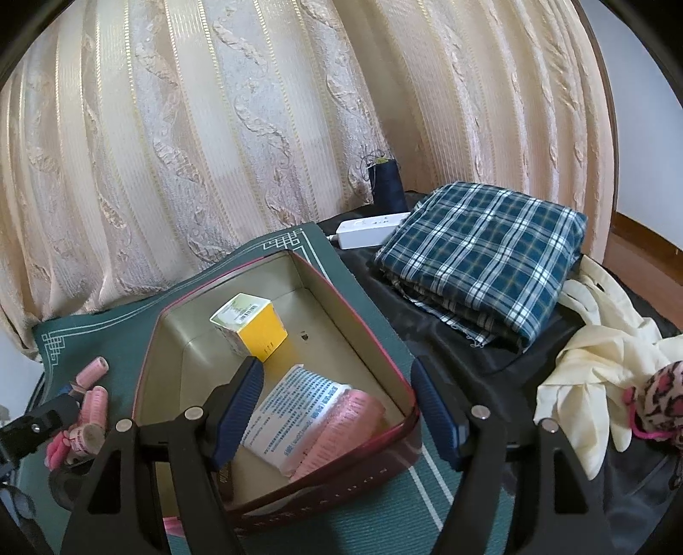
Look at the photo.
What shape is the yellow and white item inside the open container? It is a small rectangular box.
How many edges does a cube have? A cube has 12 edges.
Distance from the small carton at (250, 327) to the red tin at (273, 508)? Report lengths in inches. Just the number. 6.0
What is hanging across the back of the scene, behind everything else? A pale striped curtain
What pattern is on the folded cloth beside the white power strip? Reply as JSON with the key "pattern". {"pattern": "plaid"}
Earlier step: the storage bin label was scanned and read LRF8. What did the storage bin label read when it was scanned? The storage bin label read LRF8.
